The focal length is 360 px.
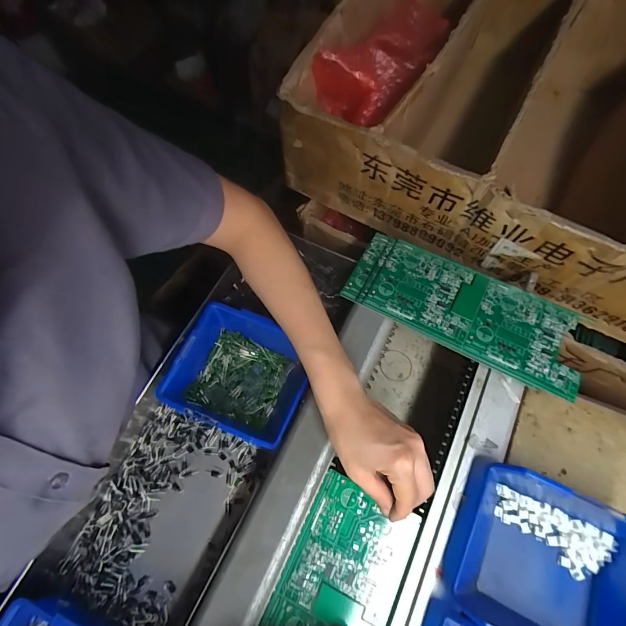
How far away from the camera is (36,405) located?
227mm

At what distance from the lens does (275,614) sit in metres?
0.31

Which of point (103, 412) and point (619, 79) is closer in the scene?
point (103, 412)

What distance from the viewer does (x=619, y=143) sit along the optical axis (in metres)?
0.54

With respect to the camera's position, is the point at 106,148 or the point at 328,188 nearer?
the point at 106,148

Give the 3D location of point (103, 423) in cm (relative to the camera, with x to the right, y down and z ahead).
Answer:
(-15.1, 8.0, 26.0)

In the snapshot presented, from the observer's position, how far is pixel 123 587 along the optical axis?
351mm

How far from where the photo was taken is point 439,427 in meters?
0.44

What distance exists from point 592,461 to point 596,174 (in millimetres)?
470

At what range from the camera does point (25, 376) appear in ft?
0.72

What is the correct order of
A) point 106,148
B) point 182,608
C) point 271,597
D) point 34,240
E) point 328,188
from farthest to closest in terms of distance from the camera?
1. point 328,188
2. point 182,608
3. point 271,597
4. point 106,148
5. point 34,240

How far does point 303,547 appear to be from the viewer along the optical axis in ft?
1.06

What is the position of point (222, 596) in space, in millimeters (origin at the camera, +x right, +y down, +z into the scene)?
(-77, 241, 306)

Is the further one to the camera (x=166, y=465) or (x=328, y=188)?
(x=328, y=188)

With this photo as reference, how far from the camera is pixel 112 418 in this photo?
27.0cm

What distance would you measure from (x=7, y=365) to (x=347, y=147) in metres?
0.35

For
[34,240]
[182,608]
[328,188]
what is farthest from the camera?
[328,188]

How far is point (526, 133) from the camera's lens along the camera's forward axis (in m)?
0.58

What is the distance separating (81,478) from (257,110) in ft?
4.79

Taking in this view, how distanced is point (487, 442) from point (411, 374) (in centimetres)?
14.7

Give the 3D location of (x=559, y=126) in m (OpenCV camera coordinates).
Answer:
(0.393, -0.298, 0.576)

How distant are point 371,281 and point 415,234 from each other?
0.11 meters

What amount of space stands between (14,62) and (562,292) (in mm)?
517
